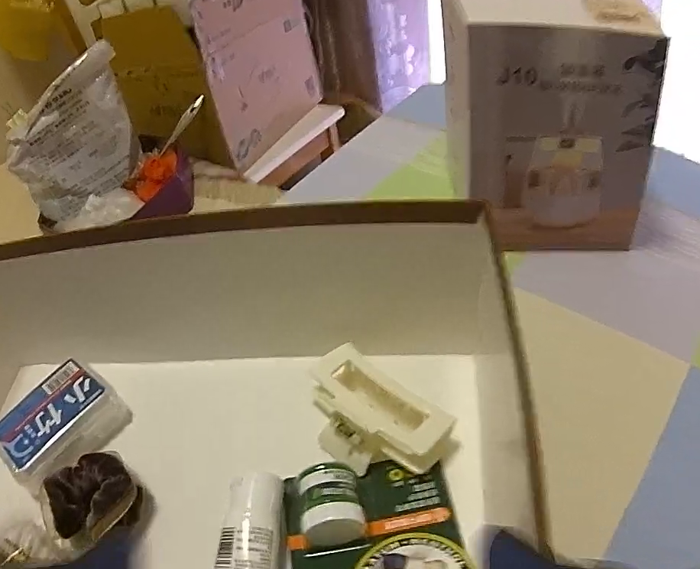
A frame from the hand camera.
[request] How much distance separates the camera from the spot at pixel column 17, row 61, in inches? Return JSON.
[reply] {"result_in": 51.2}
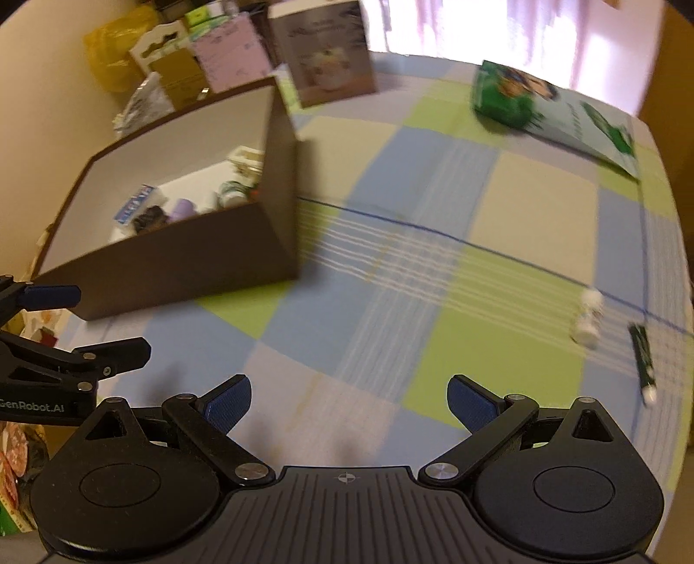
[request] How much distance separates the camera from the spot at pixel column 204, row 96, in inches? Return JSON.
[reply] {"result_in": 38.0}
